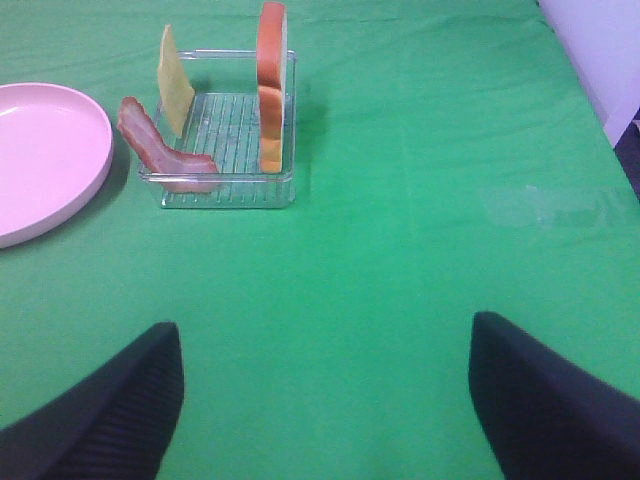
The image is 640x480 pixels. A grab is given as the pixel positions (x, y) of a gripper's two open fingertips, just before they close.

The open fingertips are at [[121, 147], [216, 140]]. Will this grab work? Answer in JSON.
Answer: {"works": true}

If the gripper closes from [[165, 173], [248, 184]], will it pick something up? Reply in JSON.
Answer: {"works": false, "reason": "too_narrow"}

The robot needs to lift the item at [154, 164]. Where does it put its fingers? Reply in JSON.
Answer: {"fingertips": [[215, 206], [223, 152]]}

